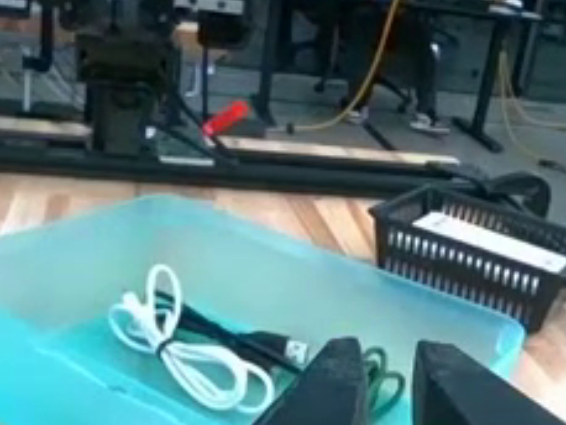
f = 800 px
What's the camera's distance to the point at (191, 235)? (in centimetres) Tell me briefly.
The distance from the camera to the point at (191, 235) is 52.5 cm.
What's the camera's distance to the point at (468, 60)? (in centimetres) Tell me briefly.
The distance from the camera to the point at (468, 60) is 469.3 cm.
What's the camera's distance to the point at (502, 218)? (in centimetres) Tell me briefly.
The distance from the camera to the point at (502, 218) is 64.5 cm.
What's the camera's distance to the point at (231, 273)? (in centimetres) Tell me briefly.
The distance from the camera to the point at (231, 273) is 51.3 cm.
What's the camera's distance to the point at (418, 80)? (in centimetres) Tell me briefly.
The distance from the camera to the point at (418, 80) is 447.4 cm.
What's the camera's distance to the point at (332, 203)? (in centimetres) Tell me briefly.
The distance from the camera to the point at (332, 203) is 76.4 cm.
